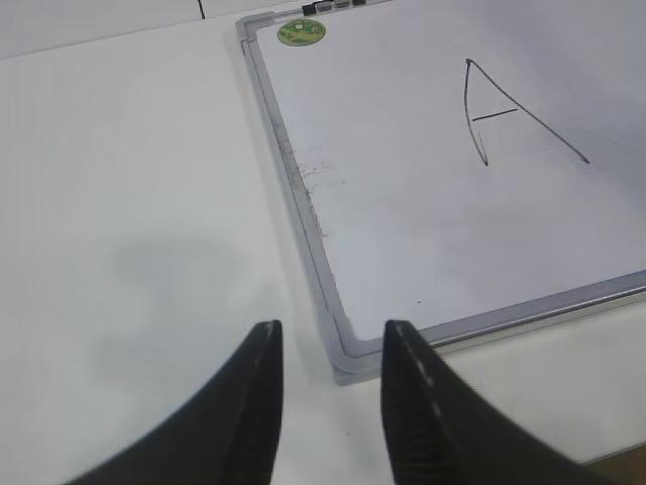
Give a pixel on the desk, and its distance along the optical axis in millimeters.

122,182, 442 millimetres

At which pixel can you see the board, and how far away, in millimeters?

405,203, 393 millimetres

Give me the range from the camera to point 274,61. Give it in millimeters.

around 529 millimetres

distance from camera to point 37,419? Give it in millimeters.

around 312 millimetres

